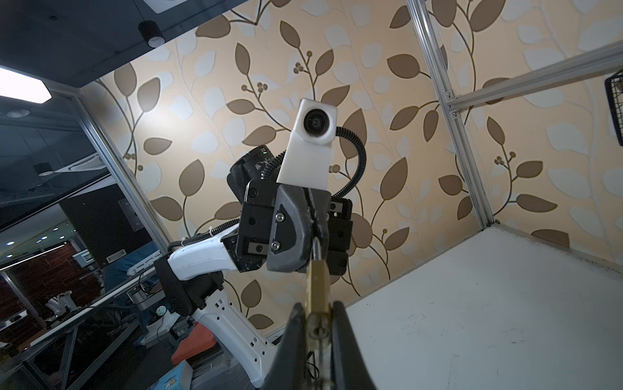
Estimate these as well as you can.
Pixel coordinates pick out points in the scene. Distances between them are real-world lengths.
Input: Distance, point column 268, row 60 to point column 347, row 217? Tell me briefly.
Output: The distance is about 636 millimetres.
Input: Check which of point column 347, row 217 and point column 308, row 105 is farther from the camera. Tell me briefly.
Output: point column 347, row 217
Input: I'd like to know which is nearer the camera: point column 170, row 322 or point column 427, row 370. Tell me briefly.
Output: Point column 427, row 370 sits closer.
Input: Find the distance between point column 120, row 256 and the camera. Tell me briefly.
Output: I'd estimate 741 millimetres.
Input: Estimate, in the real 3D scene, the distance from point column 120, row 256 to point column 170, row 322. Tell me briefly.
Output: Around 617 millimetres, point to point.
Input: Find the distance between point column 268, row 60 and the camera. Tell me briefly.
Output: Around 676 millimetres.
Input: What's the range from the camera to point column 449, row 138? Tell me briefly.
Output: 775 millimetres or so.
